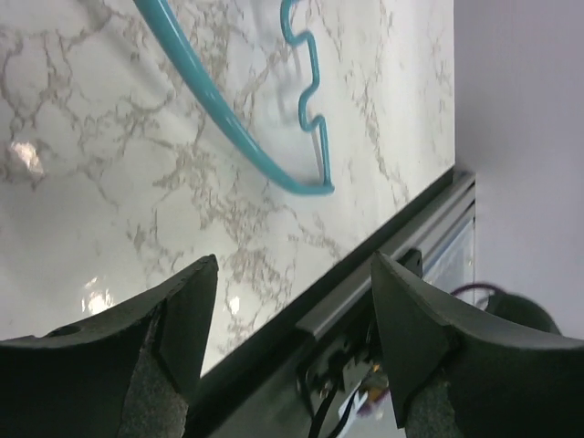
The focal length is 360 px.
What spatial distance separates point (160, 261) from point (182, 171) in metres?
0.046

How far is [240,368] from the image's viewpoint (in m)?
0.230

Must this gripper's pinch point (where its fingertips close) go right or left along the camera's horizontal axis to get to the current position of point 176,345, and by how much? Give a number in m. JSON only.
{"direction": "left", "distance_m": 0.032}

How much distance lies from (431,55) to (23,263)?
0.383 m

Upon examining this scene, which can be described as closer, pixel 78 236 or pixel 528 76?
pixel 78 236

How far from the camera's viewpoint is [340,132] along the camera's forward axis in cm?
26.8

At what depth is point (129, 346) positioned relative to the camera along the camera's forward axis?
0.072 metres

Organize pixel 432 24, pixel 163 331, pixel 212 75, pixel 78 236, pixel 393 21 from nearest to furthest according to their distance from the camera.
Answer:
1. pixel 163 331
2. pixel 78 236
3. pixel 212 75
4. pixel 393 21
5. pixel 432 24

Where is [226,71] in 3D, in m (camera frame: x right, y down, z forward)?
(-0.037, -0.078, 0.188)

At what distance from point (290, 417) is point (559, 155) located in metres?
0.443

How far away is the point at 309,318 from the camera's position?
0.284 meters

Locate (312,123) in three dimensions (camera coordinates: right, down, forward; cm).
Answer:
(1.0, -6.4, 23.7)

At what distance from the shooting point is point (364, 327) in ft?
1.019

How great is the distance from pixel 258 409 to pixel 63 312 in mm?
148

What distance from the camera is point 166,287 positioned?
0.351 feet

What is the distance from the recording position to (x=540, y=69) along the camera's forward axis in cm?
41.7

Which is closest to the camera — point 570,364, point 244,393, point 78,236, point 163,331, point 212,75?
point 570,364

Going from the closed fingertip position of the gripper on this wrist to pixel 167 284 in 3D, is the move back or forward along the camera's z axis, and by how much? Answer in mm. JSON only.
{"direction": "back", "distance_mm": 38}

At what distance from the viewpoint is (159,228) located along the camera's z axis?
172mm

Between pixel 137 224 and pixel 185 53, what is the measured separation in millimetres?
79

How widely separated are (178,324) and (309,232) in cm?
16.4

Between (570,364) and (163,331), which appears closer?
(570,364)

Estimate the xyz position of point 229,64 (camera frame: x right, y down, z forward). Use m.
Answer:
(-0.036, -0.082, 0.188)

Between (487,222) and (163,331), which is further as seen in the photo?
(487,222)

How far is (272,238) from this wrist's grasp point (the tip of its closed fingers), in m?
0.082

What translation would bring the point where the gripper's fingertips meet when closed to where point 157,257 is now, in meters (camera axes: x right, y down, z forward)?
(-0.066, 0.000, 0.024)

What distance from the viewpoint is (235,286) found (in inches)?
8.39
